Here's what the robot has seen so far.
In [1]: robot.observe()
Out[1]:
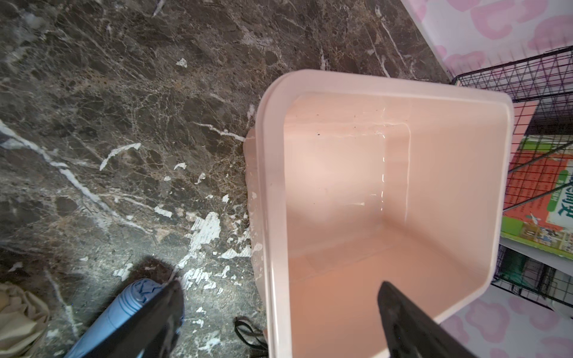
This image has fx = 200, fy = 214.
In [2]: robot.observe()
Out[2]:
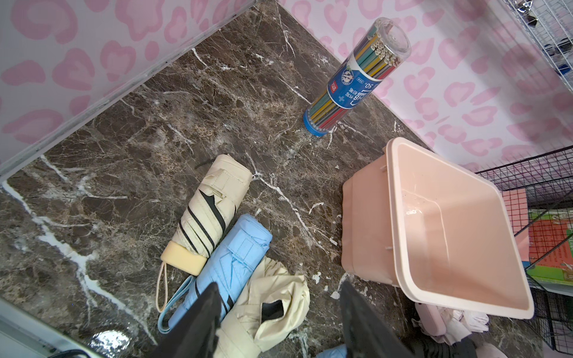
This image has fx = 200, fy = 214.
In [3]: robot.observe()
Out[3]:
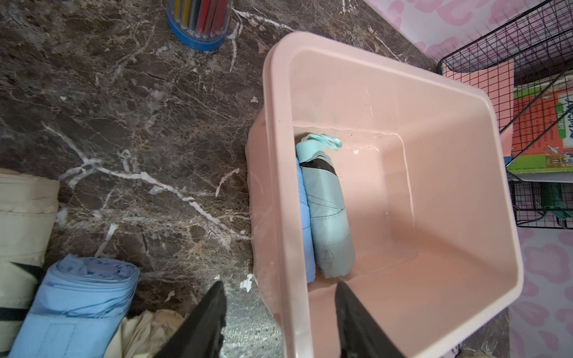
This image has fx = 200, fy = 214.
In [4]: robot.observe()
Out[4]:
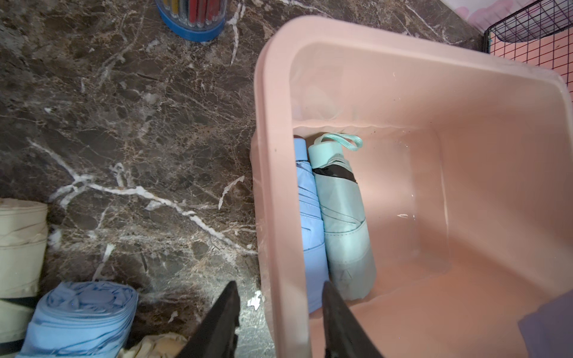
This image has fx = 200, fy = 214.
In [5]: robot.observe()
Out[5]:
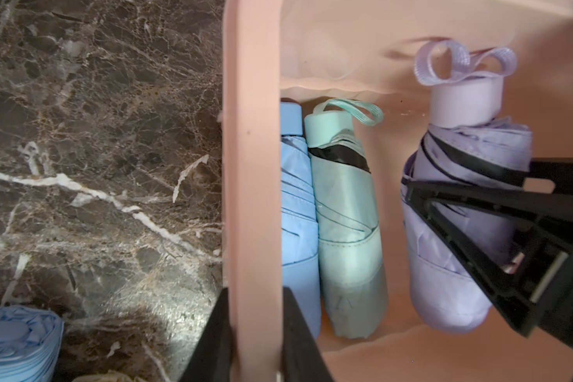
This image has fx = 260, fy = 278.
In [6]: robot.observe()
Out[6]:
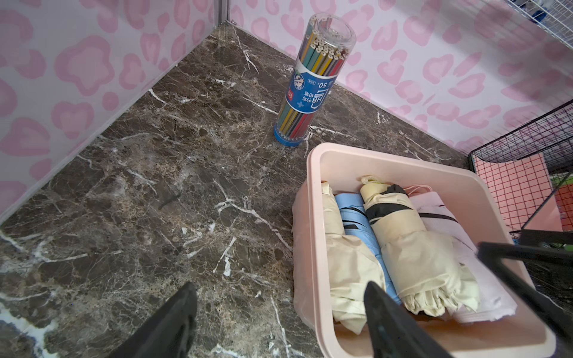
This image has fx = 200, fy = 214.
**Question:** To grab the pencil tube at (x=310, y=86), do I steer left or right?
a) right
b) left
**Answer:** a) right

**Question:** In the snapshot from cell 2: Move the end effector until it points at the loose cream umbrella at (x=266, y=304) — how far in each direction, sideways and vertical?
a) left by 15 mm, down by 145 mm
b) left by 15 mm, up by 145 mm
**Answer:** a) left by 15 mm, down by 145 mm

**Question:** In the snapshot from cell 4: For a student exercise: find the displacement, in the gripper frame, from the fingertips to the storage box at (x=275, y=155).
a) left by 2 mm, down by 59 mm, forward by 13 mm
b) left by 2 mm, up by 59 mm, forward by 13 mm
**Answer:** b) left by 2 mm, up by 59 mm, forward by 13 mm

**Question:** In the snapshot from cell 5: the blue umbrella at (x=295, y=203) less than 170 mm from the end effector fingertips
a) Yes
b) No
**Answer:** a) Yes

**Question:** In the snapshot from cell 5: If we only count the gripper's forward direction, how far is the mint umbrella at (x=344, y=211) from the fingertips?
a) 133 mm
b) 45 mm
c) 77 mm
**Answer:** c) 77 mm

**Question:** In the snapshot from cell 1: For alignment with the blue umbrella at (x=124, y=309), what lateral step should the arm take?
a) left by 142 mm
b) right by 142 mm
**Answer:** a) left by 142 mm

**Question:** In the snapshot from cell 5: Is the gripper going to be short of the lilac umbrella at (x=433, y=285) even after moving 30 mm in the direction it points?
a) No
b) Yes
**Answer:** b) Yes

